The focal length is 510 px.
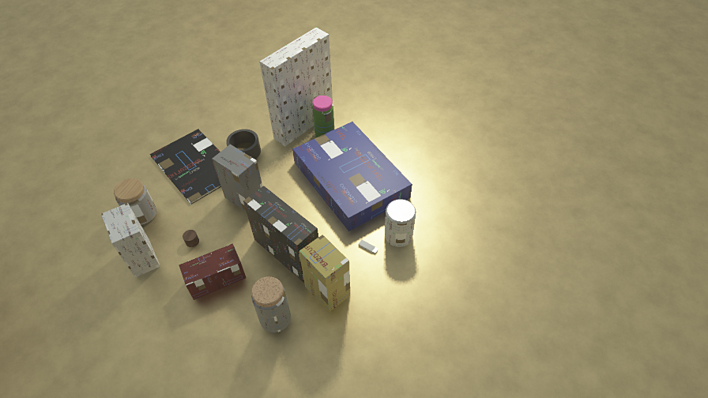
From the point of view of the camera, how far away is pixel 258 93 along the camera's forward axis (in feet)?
5.532

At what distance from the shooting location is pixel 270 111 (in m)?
1.462

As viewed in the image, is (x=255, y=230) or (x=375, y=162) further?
(x=375, y=162)

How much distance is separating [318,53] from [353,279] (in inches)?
24.81

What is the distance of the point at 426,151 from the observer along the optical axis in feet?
4.979

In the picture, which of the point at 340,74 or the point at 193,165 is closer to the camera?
the point at 193,165

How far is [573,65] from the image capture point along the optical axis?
1.762 metres

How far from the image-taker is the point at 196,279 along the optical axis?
1.177 meters

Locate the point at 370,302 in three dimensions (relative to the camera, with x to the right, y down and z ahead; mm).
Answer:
(38, 245, 1215)

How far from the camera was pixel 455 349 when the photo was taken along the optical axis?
114.2cm

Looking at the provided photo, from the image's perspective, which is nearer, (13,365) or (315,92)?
(13,365)

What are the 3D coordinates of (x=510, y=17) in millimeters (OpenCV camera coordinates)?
(595, -688, 1943)

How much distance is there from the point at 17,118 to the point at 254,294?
1115 mm

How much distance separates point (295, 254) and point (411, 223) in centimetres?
28.9

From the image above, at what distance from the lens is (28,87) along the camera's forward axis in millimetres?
1717

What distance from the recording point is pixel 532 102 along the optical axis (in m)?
1.647

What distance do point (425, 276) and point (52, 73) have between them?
1.451 metres

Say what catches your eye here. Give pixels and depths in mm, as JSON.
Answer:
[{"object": "cylinder", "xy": [190, 238], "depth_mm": 1298}, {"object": "jar", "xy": [322, 115], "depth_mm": 1460}, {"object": "box", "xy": [351, 174], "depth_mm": 1384}]
